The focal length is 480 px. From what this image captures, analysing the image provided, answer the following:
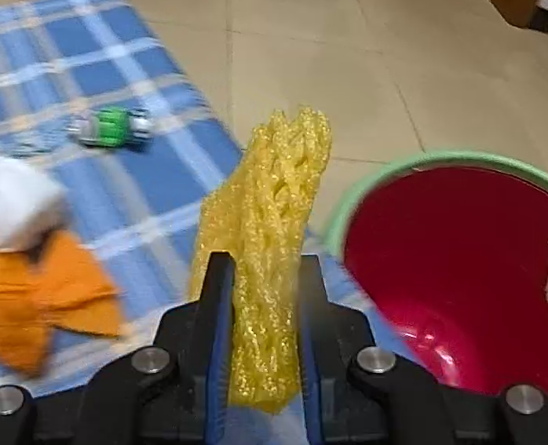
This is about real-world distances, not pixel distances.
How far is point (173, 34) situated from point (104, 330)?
49.69 inches

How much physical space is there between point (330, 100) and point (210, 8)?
0.524m

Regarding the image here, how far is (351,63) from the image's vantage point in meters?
1.395

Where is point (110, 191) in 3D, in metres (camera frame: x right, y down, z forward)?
(-0.087, -0.015, 0.248)

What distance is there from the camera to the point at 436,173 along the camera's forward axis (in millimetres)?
379

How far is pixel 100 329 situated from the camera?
0.646ft

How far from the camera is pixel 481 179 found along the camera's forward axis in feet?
1.257

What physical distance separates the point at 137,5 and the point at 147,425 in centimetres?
151.0

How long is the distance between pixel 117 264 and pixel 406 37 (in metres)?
1.607

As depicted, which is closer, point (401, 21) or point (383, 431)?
point (383, 431)

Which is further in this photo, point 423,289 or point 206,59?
point 206,59

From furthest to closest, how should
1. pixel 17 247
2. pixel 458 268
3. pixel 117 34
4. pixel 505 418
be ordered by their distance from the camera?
pixel 458 268
pixel 117 34
pixel 17 247
pixel 505 418

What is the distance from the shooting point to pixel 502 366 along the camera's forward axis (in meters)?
0.457

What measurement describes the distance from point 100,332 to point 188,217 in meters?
0.080

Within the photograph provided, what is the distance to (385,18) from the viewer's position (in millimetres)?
1625

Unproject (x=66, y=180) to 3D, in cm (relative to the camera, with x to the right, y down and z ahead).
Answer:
(-11.3, -2.0, 24.6)

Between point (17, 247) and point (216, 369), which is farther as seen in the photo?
point (17, 247)

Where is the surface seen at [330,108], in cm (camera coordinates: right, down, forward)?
(15.0, -29.7, 123.8)

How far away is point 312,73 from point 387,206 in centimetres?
101.7

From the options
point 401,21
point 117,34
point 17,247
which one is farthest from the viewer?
point 401,21

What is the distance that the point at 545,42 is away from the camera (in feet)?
6.275

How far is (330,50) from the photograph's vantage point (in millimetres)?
1409

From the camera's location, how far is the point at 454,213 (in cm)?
41.4
